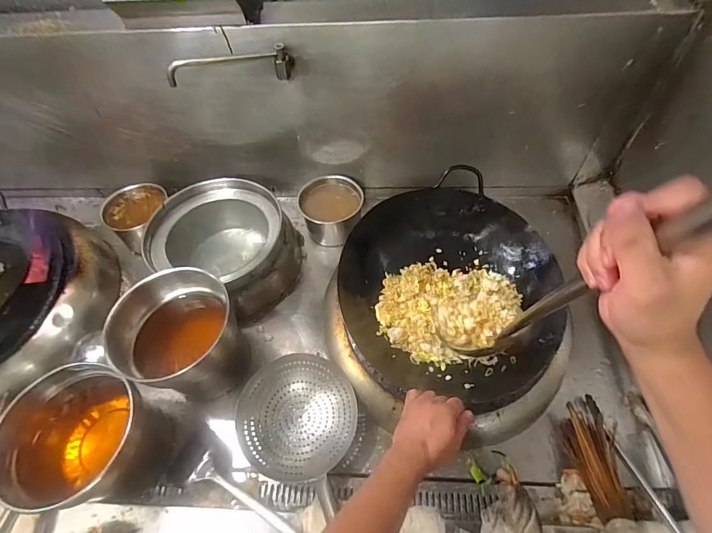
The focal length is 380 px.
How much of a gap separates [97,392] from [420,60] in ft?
3.445

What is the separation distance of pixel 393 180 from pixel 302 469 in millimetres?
806

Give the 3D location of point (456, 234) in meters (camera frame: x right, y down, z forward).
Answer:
(0.224, -0.072, 0.860)

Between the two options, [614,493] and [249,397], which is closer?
[614,493]

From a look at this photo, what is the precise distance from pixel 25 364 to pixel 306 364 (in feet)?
2.179

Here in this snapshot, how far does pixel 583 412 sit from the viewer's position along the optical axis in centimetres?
77.7

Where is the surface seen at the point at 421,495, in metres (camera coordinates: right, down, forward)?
(0.127, 0.441, 0.742)

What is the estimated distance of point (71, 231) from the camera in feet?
3.184

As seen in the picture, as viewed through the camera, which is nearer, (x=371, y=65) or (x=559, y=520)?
(x=559, y=520)

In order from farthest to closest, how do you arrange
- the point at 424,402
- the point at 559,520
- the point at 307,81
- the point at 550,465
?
the point at 307,81
the point at 550,465
the point at 559,520
the point at 424,402

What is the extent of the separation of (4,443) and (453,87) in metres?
1.204

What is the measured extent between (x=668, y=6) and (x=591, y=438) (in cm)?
88.8

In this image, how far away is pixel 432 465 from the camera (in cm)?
53.4

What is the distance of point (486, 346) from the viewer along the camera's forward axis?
0.675 meters

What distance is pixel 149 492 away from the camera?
0.763 m

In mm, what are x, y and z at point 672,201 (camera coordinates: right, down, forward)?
(203, -42, 247)

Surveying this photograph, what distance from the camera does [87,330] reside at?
92.9cm

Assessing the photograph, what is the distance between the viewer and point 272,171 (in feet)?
3.826

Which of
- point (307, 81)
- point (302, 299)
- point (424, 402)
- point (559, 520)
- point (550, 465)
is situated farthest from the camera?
point (302, 299)

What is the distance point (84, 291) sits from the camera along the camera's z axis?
92.9 centimetres

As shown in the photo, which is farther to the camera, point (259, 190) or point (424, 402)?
point (259, 190)

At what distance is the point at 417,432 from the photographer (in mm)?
560

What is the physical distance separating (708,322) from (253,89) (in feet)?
3.617
